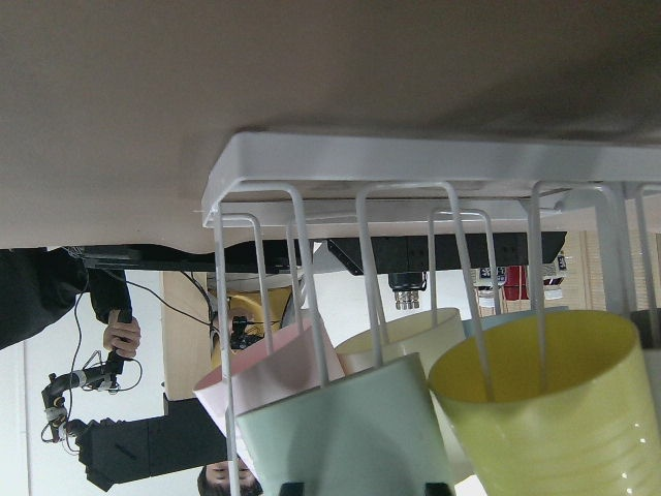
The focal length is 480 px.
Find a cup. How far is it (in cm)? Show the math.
Location: (576, 438)
Edges: (441, 403), (652, 403)
Size in the image = 652 − 441 = 211 px
Physical size ≈ 6.9 cm
Depth = focal length × physical size / size in the image = 480 × 6.9 / 211 = 15.7 cm
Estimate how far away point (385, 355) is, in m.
0.248
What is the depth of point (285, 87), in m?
0.117
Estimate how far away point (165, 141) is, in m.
0.153
